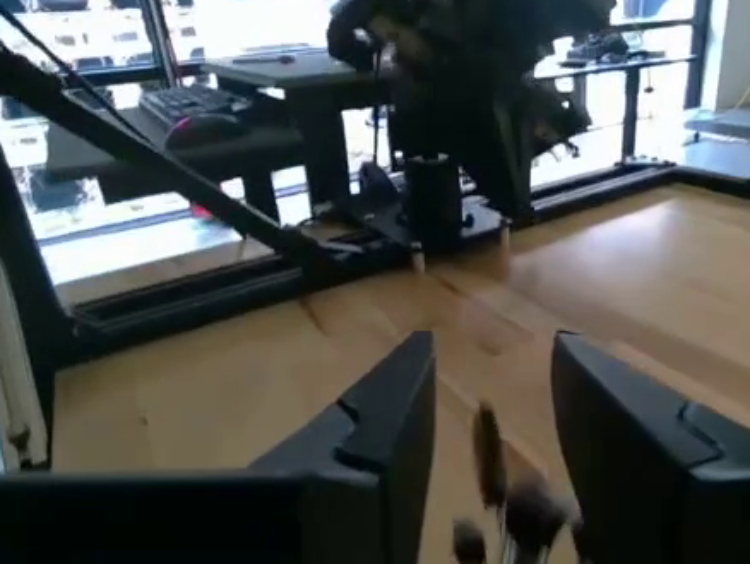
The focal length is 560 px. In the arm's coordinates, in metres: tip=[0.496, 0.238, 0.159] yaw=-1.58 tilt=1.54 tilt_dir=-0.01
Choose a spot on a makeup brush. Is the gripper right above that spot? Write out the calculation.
Makeup brush: at (466, 535)
Spot straight below the gripper: below the image
Offset right in the image ≈ -0.025 m
Offset up in the image ≈ 0.097 m
Image right, in the arm's axes = (cos(yaw), sin(yaw)) = (cos(-1.58), sin(-1.58)) = (-0.009, -1.000)
Image up, in the arm's axes = (-sin(yaw), cos(yaw)) = (1.000, -0.009)
Move = offset right · image right + offset up · image up = -0.025 · (-0.009, -1.000) + 0.097 · (1.000, -0.009) = (0.097, 0.024) m
Target = tip + move = (0.496, 0.238) + (0.097, 0.024) = (0.593, 0.262) m
Length of the move = √(0.097² + 0.024²) = 0.100 m
Lined up (within 0.02 m)? 0.100 ≥ 0.02, so no
